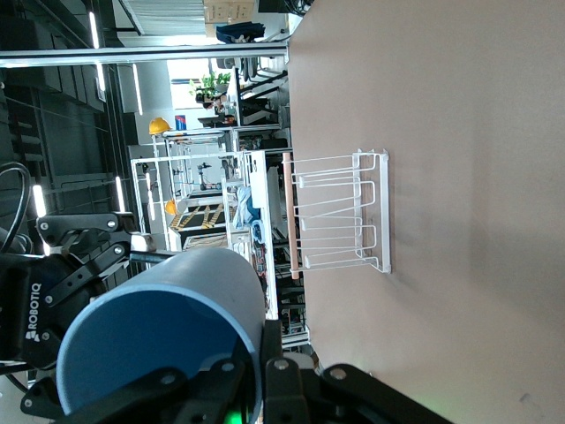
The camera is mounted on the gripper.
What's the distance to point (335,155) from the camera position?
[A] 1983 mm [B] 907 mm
[B] 907 mm
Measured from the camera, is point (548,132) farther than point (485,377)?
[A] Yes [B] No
[B] No
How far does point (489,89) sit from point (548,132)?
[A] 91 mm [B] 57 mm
[A] 91 mm
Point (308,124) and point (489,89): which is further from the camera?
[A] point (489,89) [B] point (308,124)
[B] point (308,124)
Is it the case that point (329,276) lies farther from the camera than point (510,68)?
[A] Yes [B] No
[A] Yes
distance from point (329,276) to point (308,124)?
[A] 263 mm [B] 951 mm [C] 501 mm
[C] 501 mm
